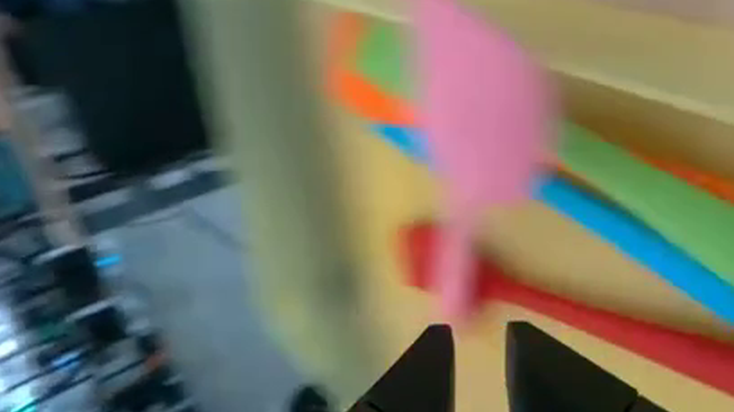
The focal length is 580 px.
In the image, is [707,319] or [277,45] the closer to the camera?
[707,319]

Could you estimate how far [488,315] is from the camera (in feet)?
0.85

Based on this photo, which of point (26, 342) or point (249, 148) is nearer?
point (249, 148)

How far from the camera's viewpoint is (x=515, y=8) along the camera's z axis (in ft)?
0.59

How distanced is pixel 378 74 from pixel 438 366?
0.17m

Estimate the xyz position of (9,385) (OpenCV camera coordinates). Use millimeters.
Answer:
(-2070, 1053, 3504)

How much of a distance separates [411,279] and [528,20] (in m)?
0.16

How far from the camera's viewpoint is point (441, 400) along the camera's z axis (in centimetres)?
7.3

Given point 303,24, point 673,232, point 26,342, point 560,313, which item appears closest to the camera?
point 673,232

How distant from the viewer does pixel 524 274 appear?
0.757 ft

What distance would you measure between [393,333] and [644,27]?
0.23 metres

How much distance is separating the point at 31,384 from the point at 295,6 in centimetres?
396.6

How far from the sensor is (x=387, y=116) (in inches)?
9.39

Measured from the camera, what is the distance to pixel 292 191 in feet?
1.03

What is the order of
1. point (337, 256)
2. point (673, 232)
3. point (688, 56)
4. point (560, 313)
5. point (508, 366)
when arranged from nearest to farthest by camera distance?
point (508, 366)
point (688, 56)
point (673, 232)
point (560, 313)
point (337, 256)

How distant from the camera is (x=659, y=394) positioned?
197 mm

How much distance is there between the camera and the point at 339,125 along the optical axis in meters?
0.30

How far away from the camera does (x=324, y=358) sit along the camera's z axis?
0.33 meters

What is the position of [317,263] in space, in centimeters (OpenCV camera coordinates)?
(-2.7, 3.3, 32.9)

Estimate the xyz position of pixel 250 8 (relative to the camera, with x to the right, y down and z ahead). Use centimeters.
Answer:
(-5.3, -9.2, 28.4)

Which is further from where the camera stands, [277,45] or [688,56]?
[277,45]

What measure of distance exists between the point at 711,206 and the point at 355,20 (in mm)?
161

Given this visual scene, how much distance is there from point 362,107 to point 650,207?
13.2cm
